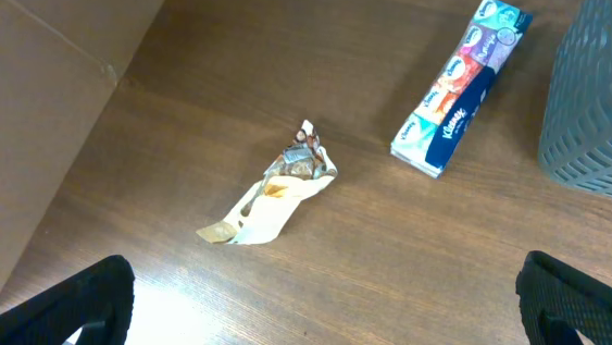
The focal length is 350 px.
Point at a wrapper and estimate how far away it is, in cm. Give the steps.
Position in the image: (301, 172)
Edges: (228, 242), (322, 146)
Apparent size = √((322 - 228)² + (242 - 146)²) = 134 px
Real size ≈ 17.1 cm
Distance from the camera = focal length × real size / apparent size = 350 × 17.1 / 134 = 44.7 cm
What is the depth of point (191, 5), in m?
0.655
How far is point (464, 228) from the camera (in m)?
0.468
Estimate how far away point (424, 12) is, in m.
0.582
